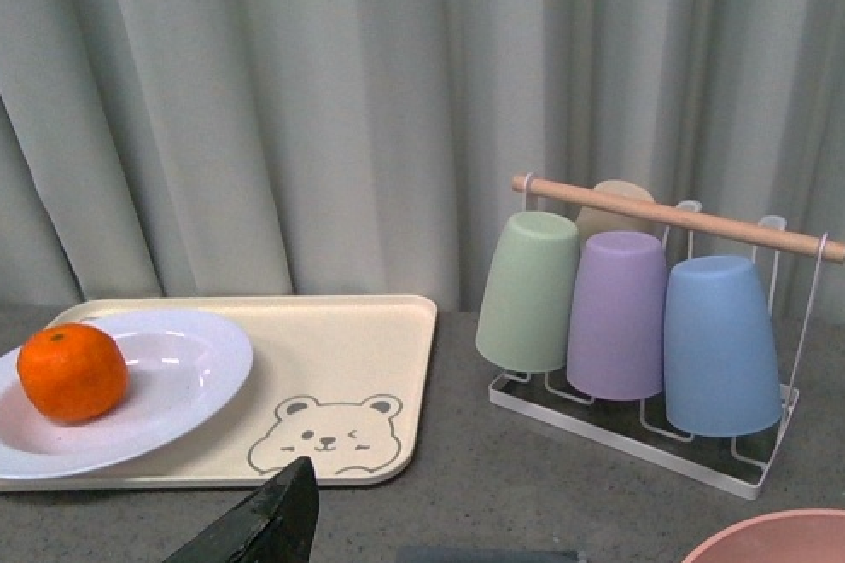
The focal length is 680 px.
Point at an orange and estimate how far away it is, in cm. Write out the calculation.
Location: (72, 369)
Endpoints: (54, 327), (91, 418)
Apparent size = √((91 − 54)² + (418 − 327)²) = 98 px
Real size ≈ 7.9 cm
Depth = focal length × real size / apparent size = 680 × 7.9 / 98 = 54.8 cm
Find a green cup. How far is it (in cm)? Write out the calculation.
Location: (535, 261)
Endpoints: (518, 370), (538, 211)
Apparent size = √((538 − 518)² + (370 − 211)²) = 160 px
Real size ≈ 12.1 cm
Depth = focal length × real size / apparent size = 680 × 12.1 / 160 = 51.4 cm
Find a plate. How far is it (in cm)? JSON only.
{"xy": [190, 357], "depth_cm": 63.1}
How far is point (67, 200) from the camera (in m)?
0.656
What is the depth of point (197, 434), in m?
0.545
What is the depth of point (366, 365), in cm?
62.7
